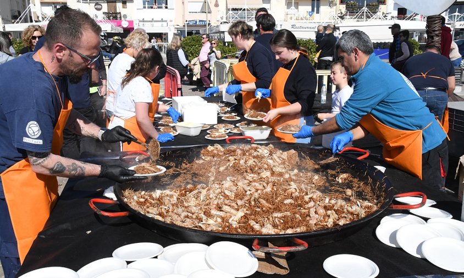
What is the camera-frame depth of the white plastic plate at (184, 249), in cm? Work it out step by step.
Edge pixels: (159, 258), (200, 243)
Actual size parallel to the image plane ≈ 18.9 cm
Size in pixels = √((200 - 159)² + (258 - 243)²) = 44 px
Focal length ≈ 350 px
Distance = focal length · actual size / size in pixels = 350 · 18.9 / 44 = 150.3 cm
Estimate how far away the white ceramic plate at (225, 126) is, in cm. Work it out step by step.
Edge pixels: (214, 125), (234, 126)
Actual size parallel to the image plane ≈ 23.5 cm
Size in pixels = √((234 - 214)² + (126 - 125)²) = 20 px
Distance = focal length · actual size / size in pixels = 350 · 23.5 / 20 = 411.2 cm
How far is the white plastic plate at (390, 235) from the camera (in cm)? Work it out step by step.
Edge pixels: (400, 219), (388, 246)
Actual size parallel to the image plane ≈ 13.5 cm
Size in pixels = √((400 - 388)² + (246 - 219)²) = 30 px
Distance = focal length · actual size / size in pixels = 350 · 13.5 / 30 = 157.5 cm
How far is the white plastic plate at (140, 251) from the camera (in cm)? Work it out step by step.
Edge pixels: (112, 255), (163, 248)
Actual size parallel to the image plane ≈ 22.3 cm
Size in pixels = √((163 - 112)² + (255 - 248)²) = 51 px
Distance = focal length · actual size / size in pixels = 350 · 22.3 / 51 = 153.0 cm
